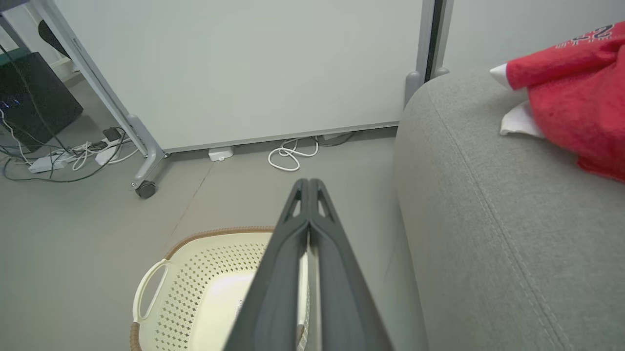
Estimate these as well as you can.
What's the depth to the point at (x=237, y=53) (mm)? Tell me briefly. The camera is 668 millimeters from the point at (x=237, y=53).
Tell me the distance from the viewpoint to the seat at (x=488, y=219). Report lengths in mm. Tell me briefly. The depth is 219 millimeters.
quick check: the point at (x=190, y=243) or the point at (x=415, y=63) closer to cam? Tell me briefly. That would be the point at (x=190, y=243).
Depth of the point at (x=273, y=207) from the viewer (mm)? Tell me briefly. It's 718 millimeters away.
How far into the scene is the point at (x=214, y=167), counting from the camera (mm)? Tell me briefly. The point at (x=214, y=167) sits about 916 millimeters away.
